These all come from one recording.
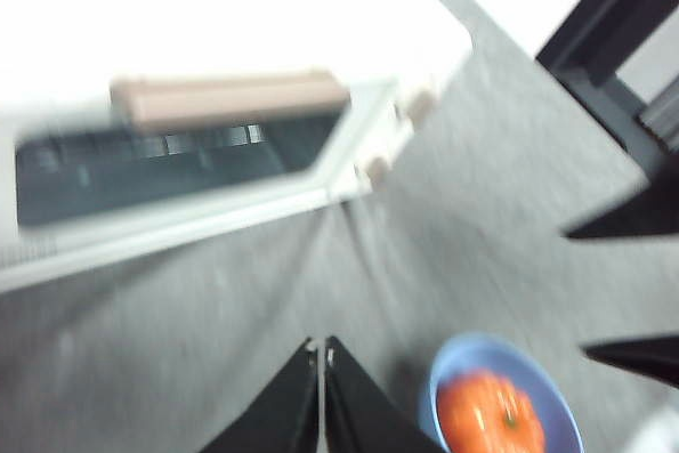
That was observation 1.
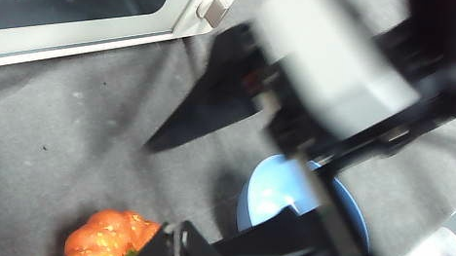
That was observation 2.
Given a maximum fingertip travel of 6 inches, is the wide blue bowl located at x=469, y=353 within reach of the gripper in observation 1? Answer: no
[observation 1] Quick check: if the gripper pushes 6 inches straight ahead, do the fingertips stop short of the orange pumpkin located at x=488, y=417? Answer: yes
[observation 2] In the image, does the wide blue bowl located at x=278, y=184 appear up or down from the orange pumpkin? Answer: up
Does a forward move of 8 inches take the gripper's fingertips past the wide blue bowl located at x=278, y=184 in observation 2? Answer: no
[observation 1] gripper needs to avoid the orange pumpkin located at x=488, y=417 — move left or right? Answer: left
